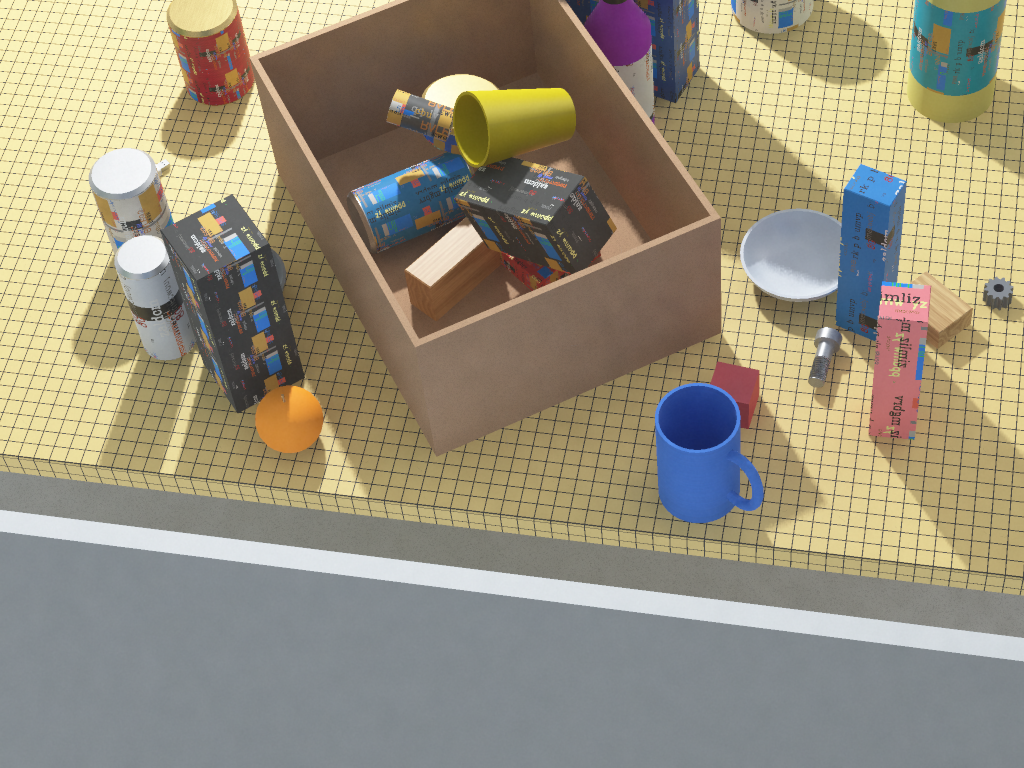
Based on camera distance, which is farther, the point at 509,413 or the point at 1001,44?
the point at 1001,44

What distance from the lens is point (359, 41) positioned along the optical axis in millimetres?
2183

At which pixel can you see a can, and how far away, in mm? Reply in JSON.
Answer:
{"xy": [211, 49], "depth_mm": 2271}

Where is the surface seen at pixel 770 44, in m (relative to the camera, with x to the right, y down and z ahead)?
(0.272, -0.357, 2.331)

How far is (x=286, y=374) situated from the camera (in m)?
2.102

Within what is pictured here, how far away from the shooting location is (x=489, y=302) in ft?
7.068

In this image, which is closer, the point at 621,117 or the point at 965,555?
the point at 965,555

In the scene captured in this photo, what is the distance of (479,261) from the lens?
7.037ft

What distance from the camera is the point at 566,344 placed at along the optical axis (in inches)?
79.36

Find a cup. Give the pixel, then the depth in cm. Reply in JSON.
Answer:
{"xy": [510, 122], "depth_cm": 205.2}

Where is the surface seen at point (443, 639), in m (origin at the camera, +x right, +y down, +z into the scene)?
(-0.056, 0.209, 1.812)

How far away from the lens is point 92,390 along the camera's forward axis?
2.134 metres

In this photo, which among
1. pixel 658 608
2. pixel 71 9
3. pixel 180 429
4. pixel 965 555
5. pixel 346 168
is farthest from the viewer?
pixel 71 9

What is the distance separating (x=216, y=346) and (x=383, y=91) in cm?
37.7

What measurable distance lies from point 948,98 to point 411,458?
65.9cm

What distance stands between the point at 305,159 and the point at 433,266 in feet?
0.525

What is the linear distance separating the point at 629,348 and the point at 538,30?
0.390 m

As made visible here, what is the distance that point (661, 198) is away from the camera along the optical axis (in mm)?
2097

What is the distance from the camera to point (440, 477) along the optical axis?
6.701 feet
